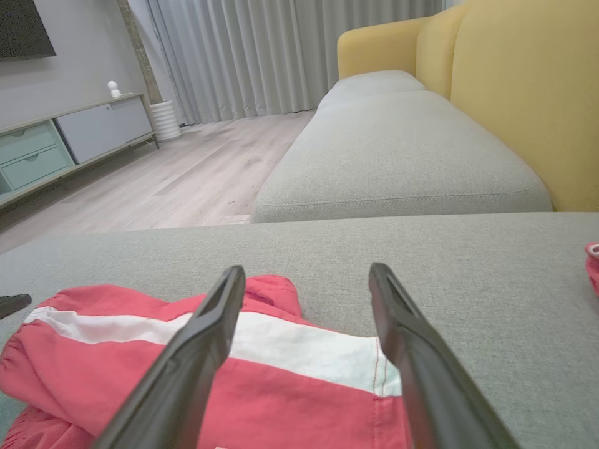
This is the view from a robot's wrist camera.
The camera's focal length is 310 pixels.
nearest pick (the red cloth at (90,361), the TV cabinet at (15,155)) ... The red cloth
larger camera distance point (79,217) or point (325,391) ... Point (79,217)
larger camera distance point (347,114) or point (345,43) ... Point (345,43)
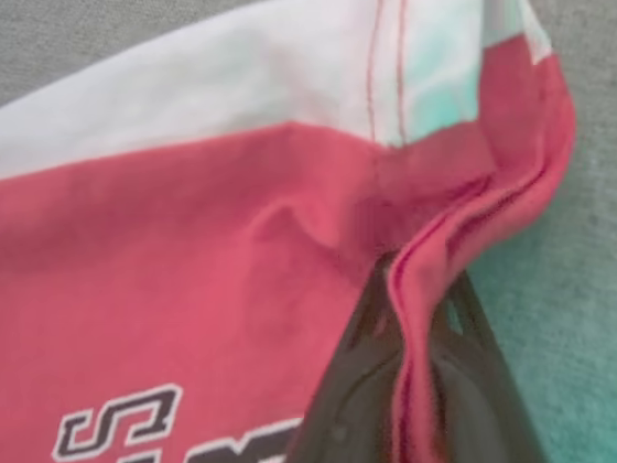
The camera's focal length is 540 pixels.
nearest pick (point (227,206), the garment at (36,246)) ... Point (227,206)
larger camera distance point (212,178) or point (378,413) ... Point (212,178)
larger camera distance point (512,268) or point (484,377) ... Point (512,268)
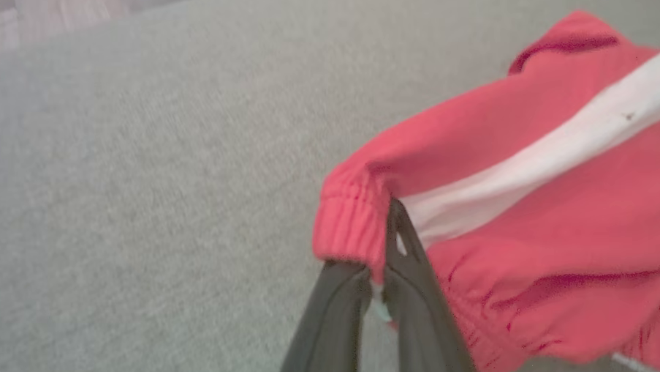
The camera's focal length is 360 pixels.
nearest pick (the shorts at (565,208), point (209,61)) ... The shorts at (565,208)
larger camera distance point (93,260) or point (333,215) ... Point (93,260)
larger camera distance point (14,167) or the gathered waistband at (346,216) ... Point (14,167)
